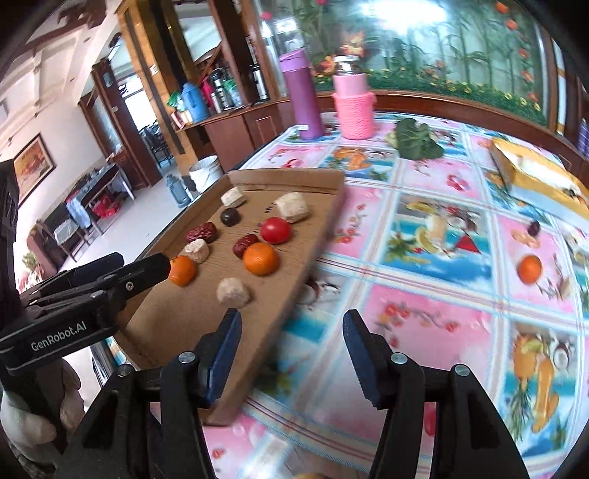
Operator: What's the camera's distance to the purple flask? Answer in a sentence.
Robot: In this image, the depth of the purple flask is roughly 345 millimetres.
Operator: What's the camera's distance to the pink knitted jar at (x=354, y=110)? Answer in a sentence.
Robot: In this image, the depth of the pink knitted jar at (x=354, y=110) is roughly 373 millimetres.
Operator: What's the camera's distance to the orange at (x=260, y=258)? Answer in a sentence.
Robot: In this image, the depth of the orange at (x=260, y=258) is roughly 214 millimetres.
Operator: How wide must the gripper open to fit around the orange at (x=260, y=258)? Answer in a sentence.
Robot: To fit around the orange at (x=260, y=258), the fingers should spread 34 millimetres.
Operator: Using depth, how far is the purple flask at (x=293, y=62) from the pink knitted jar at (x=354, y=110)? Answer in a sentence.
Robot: As the crow flies, the purple flask at (x=293, y=62) to the pink knitted jar at (x=354, y=110) is 168 millimetres.
